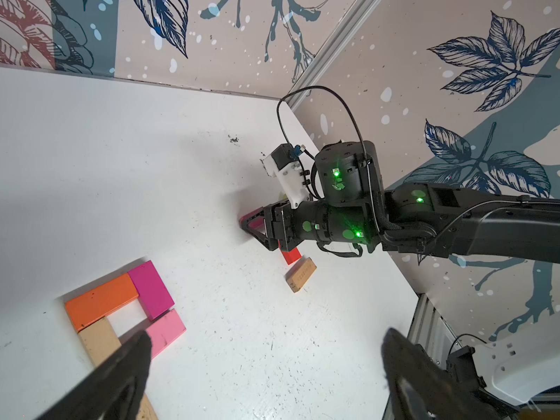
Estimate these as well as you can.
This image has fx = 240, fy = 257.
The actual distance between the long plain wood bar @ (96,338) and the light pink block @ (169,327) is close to 2.7 in.
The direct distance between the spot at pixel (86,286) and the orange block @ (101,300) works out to 1.1 in.
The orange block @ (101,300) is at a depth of 9.3 in.
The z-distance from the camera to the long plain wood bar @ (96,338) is 8.7 in.
